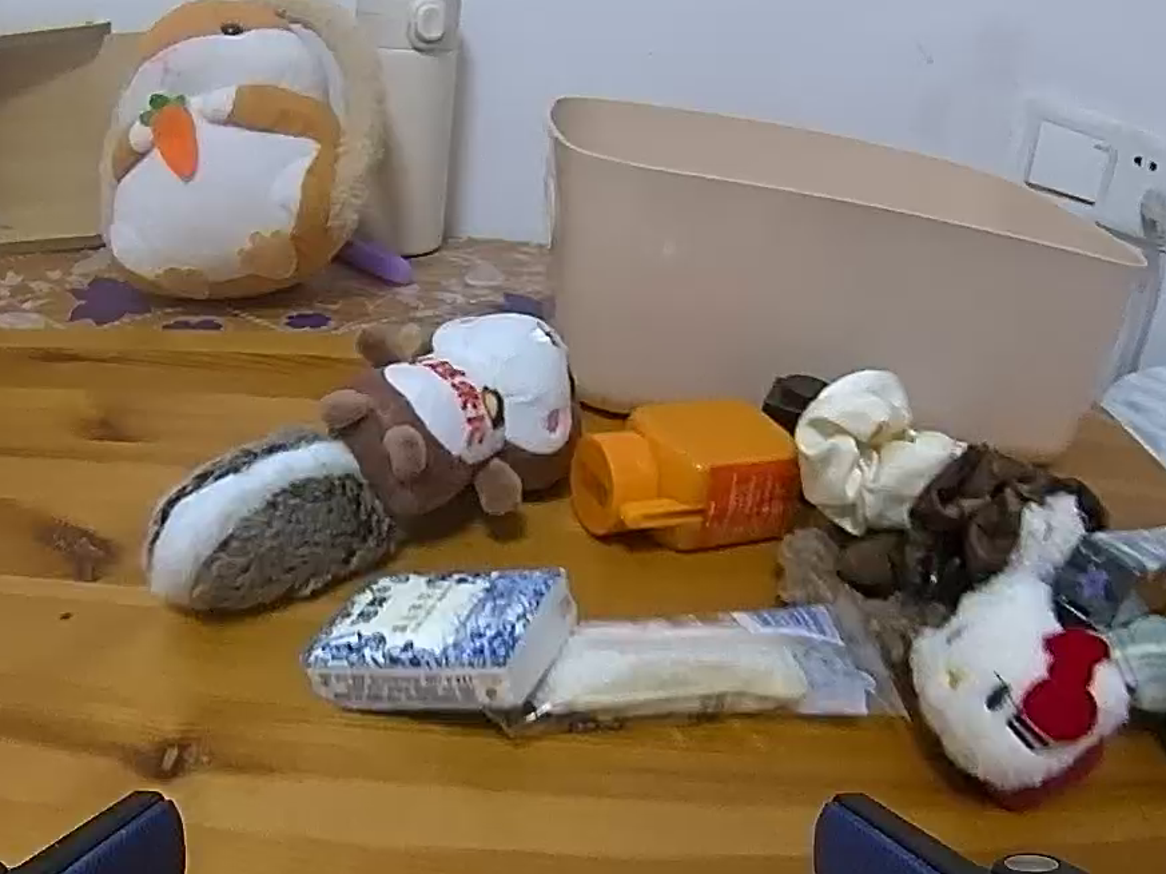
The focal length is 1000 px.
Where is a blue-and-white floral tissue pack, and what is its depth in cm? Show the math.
Position in the image: (453, 639)
Opposite edges: (309, 648), (567, 637)
Apparent size = sqrt((567 - 309)^2 + (648 - 637)^2) = 258 px
Real size ≈ 7.1 cm
Depth = focal length * real size / apparent size = 1000 * 7.1 / 258 = 27.5 cm
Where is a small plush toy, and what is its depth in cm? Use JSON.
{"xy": [246, 132], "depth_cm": 45.7}
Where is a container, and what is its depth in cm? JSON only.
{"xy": [720, 254], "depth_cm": 38.4}
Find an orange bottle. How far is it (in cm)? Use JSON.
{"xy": [691, 477], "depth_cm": 33.8}
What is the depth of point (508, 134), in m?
0.630
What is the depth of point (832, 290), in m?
0.390
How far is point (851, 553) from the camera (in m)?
0.325
